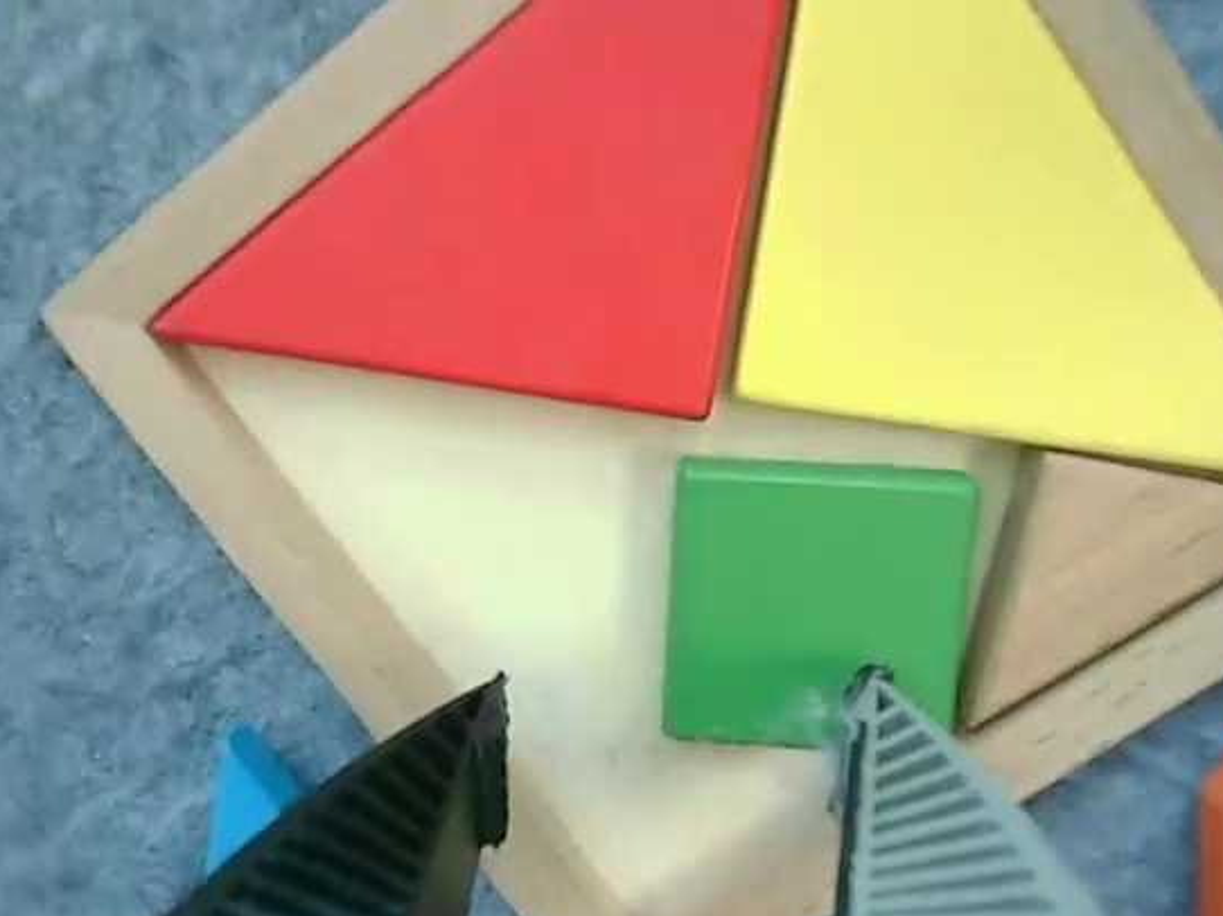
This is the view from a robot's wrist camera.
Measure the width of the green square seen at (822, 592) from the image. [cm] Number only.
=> 3.5
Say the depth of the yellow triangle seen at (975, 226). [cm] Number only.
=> 10.9
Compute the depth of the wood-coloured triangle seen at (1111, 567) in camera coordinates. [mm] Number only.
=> 116
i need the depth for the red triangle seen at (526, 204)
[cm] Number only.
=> 11.4
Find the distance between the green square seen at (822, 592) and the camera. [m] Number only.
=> 0.119
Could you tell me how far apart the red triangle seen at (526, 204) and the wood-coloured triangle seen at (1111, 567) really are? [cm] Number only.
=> 7.8
